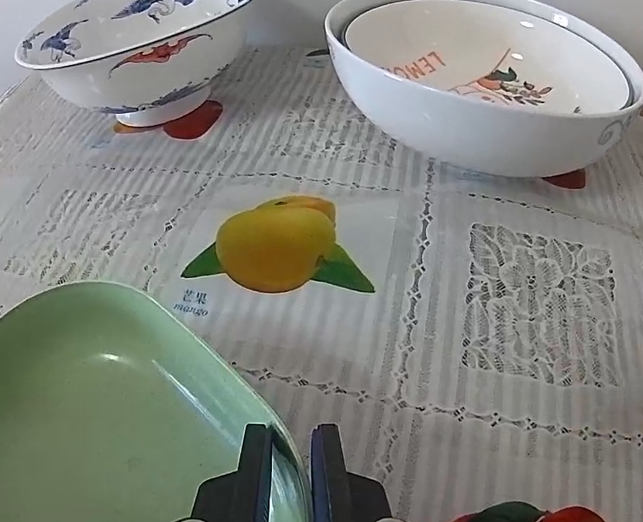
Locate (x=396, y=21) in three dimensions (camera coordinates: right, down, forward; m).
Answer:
(0.055, -0.172, 0.309)

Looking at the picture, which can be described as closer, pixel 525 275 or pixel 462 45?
pixel 525 275

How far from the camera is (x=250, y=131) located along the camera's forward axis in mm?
304

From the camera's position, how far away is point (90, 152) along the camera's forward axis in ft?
0.997

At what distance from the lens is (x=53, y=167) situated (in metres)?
0.296

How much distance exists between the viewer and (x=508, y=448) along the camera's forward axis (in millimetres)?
165

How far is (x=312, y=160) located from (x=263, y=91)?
0.098m

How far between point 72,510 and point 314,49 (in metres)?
0.370

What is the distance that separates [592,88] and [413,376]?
22.8 cm

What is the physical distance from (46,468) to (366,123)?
0.266 m

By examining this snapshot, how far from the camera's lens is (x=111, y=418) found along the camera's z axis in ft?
0.501

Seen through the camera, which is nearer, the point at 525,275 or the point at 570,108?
the point at 525,275

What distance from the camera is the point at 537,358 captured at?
18.9 centimetres

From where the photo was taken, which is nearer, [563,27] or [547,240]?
[547,240]

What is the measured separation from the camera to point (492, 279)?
0.215 m

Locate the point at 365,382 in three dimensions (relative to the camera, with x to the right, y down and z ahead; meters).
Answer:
(0.018, 0.048, 0.187)

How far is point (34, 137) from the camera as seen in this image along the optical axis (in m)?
0.331

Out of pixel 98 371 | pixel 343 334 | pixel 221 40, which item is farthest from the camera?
pixel 221 40

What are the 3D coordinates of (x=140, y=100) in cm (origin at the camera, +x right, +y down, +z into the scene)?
(-11.0, -10.3, 27.3)

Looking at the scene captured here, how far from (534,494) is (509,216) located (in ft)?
0.461

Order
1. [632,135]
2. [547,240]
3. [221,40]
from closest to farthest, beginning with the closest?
[547,240], [221,40], [632,135]

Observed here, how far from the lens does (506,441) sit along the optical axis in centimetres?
16.7
